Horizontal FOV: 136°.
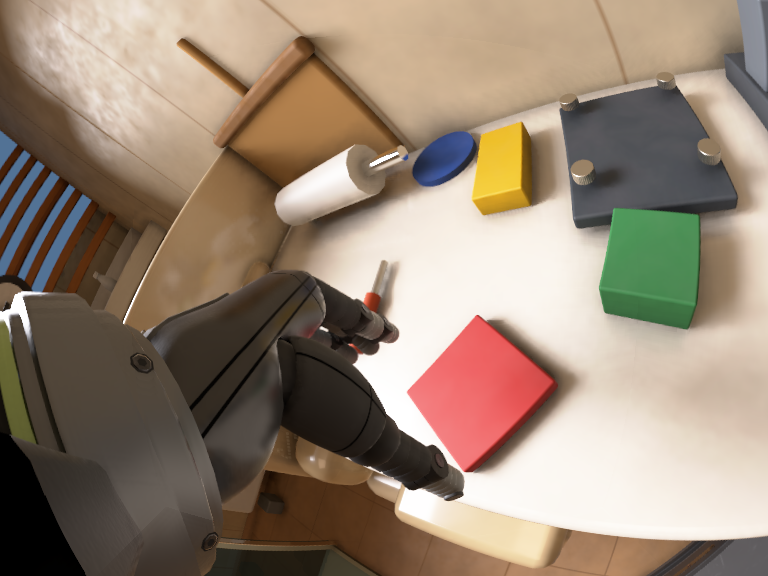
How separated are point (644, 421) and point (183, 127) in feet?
2.471

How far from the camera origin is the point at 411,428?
0.230 metres

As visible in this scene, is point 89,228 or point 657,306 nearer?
point 657,306

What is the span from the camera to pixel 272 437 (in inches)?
2.49

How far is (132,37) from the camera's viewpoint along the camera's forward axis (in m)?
0.293

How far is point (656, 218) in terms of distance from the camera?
141 mm

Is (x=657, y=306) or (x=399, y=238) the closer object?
(x=657, y=306)

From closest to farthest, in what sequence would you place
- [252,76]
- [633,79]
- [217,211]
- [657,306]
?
[657,306]
[633,79]
[252,76]
[217,211]

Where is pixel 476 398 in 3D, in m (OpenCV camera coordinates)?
(0.060, 0.072, 0.196)

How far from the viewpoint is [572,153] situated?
0.221 metres

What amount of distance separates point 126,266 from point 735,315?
1376mm

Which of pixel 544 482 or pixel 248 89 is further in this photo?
pixel 248 89

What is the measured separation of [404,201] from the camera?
0.389 meters

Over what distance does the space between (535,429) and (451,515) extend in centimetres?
34.8

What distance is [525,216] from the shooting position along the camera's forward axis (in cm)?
25.5

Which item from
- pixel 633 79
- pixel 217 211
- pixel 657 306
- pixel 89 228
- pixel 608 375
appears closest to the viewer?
pixel 657 306

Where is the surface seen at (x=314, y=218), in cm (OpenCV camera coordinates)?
(-10.9, -10.9, 48.9)

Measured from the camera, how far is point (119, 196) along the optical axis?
2.814 feet

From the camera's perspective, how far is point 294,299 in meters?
0.094

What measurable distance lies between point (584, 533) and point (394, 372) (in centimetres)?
90.0

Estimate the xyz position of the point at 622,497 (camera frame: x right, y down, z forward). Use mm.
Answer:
(129, 113, 114)

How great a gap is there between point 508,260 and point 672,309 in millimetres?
138

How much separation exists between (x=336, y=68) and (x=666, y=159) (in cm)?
36.8
